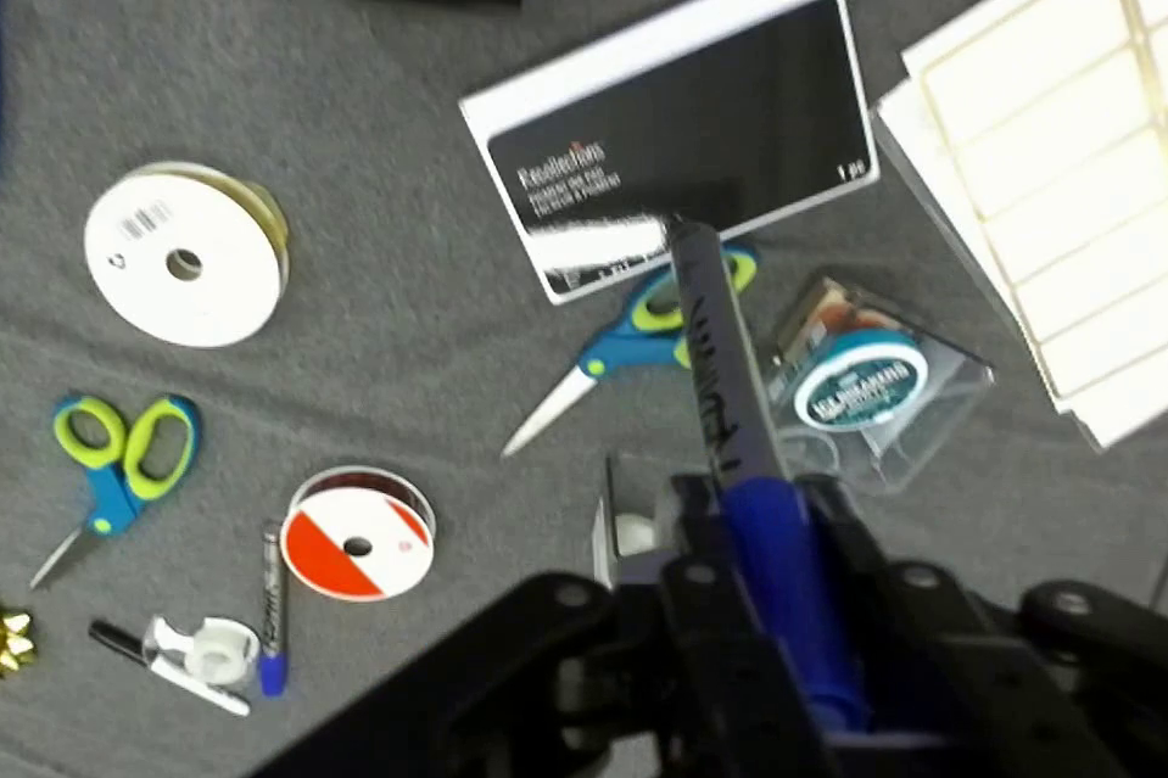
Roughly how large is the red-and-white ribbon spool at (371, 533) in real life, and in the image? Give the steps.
Physical size: about 10.3 cm
Endpoints: (280, 533), (434, 533)
Size in pixels = 434 - 280 = 154 px
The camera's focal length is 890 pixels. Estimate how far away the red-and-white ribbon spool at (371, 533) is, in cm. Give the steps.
Depth = focal length * physical size / size in pixels = 890 * 10.3 / 154 = 59.5 cm
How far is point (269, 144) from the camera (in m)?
0.47
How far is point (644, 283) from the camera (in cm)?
51.5
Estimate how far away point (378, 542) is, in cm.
61.6
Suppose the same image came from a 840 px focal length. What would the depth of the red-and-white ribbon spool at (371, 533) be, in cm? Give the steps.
Depth = focal length * physical size / size in pixels = 840 * 10.3 / 154 = 56.2 cm
